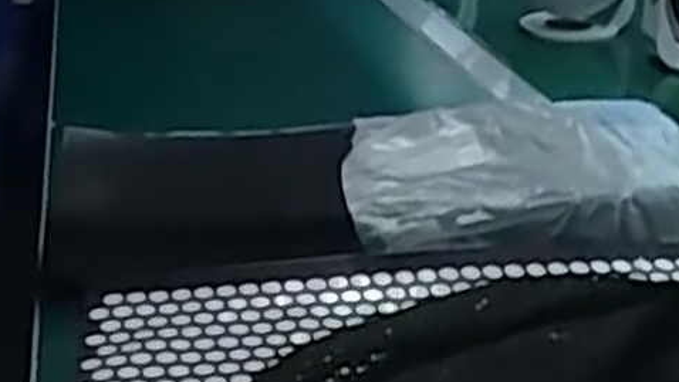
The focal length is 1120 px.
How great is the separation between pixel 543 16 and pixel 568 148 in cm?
44.3

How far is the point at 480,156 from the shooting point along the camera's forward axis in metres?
0.641

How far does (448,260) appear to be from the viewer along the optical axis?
0.587 metres

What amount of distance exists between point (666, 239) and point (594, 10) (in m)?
0.487

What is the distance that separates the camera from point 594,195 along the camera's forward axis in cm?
60.0

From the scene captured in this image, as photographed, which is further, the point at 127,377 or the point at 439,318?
the point at 127,377

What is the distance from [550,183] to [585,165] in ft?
0.143

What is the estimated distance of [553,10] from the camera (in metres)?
1.071

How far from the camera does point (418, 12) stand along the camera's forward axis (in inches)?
92.59

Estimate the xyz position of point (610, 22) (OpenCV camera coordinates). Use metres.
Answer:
(0.256, -0.160, 1.064)

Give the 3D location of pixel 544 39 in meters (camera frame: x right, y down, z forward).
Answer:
(0.197, -0.146, 1.077)

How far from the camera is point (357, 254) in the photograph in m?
0.580

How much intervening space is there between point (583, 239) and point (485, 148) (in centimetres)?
8.7

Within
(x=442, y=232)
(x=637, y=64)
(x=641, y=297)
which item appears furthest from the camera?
(x=637, y=64)

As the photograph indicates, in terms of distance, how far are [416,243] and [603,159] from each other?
0.128m

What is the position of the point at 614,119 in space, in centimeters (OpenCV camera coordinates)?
(16.3, -4.2, 67.1)

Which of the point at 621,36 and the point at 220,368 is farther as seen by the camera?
the point at 621,36

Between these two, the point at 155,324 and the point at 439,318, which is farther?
the point at 155,324

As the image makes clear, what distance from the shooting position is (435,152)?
25.53 inches

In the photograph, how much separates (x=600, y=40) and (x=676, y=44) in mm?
109

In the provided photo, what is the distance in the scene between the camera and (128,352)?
528mm

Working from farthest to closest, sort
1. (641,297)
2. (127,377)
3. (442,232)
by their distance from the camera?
(442,232) → (127,377) → (641,297)

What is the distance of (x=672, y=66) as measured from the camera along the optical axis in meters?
0.956
